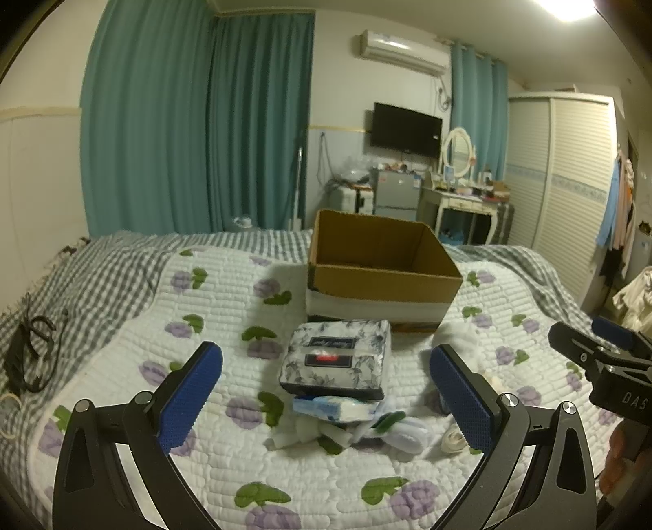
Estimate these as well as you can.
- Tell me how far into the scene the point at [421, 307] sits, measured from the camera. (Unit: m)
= 0.329
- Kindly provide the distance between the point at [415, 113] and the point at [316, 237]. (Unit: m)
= 2.185
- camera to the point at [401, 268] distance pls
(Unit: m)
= 0.500
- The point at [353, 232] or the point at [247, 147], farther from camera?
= point at [247, 147]
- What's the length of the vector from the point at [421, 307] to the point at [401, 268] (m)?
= 0.182
